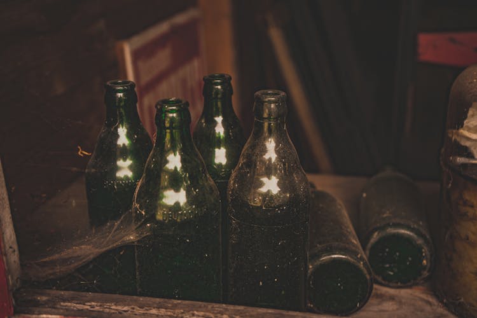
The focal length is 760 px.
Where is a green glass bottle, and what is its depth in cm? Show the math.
Position in the image: (220, 144)
Edges: (216, 74), (226, 295)
Size in the image = √((226 - 216)² + (295 - 74)²) = 221 px
Real size ≈ 22.9 cm
Distance from the camera = focal length · real size / size in the image = 760 · 22.9 / 221 = 78.8 cm
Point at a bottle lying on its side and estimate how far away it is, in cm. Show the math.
Position in the image: (336, 259)
Edges: (324, 192), (343, 314)
Size in the image = √((343 - 324)² + (314 - 192)²) = 123 px
Real size ≈ 12.4 cm
Distance from the camera = focal length · real size / size in the image = 760 · 12.4 / 123 = 76.6 cm
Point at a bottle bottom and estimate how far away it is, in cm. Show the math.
Position in the image: (338, 285)
Edges: (307, 288), (372, 281)
Size in the image = √((372 - 307)² + (288 - 281)²) = 65 px
Real size ≈ 6.5 cm
Distance from the camera = focal length · real size / size in the image = 760 · 6.5 / 65 = 76.0 cm
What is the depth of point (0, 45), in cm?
84.2
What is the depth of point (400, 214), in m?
0.824
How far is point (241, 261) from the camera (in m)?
0.732
